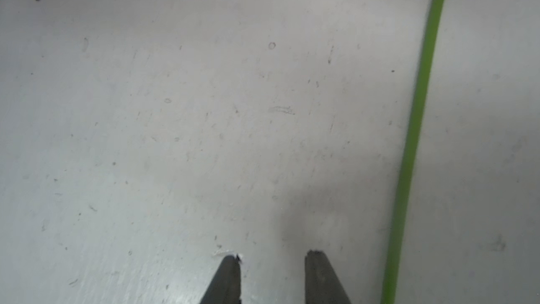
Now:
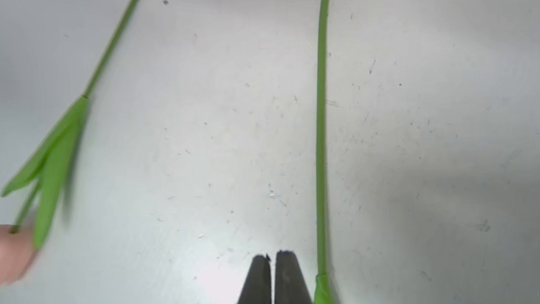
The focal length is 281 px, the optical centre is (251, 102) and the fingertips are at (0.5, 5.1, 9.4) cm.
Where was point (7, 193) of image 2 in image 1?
out of view
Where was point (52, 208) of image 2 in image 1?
out of view
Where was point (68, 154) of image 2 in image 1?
out of view
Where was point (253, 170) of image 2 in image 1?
[190, 221]
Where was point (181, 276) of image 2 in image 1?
out of view
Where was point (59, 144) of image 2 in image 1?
out of view
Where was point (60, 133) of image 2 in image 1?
out of view
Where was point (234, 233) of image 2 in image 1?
out of view
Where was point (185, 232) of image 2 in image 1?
out of view
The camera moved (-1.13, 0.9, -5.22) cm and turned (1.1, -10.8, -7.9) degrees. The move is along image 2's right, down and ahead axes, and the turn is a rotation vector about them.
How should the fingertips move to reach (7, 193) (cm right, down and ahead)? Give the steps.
Match in image 1: out of view, so can't triangulate
Depth by eye ≈ 24.2 cm
Right of the camera ≈ -21.2 cm
Down from the camera ≈ 7.4 cm
Offset = (right, down, depth) − fingertips = (-21.2, 7.4, 24.2) − (0.5, 5.1, 9.4) = (-21.7, 2.3, 14.8) cm
Between the fingers? no
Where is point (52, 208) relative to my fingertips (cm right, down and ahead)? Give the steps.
Match in image 1: out of view, so can't triangulate
Depth by eye ≈ 21.2 cm
Right of the camera ≈ -15.1 cm
Down from the camera ≈ 7.5 cm
Offset = (right, down, depth) − fingertips = (-15.1, 7.5, 21.2) − (0.5, 5.1, 9.4) = (-15.6, 2.4, 11.8) cm
Between the fingers? no
